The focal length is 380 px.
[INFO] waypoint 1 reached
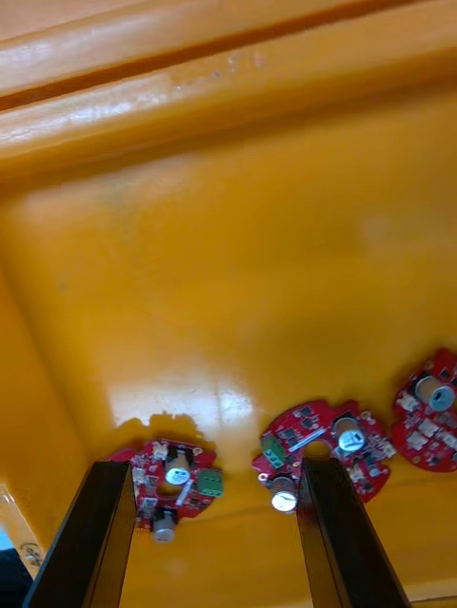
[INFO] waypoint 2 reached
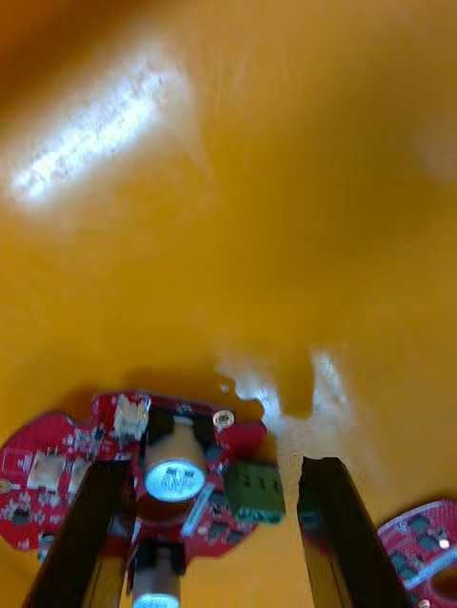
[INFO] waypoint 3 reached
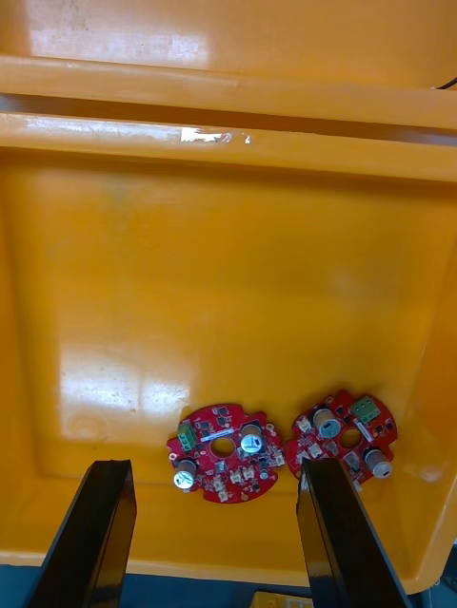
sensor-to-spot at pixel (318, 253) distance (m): 0.249
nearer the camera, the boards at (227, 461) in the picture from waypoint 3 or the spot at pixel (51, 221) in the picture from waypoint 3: spot at pixel (51, 221) in the picture from waypoint 3
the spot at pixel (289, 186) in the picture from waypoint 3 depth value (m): 0.235
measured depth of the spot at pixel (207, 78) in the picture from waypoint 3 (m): 0.156
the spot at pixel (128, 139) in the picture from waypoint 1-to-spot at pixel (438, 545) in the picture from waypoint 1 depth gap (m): 0.097
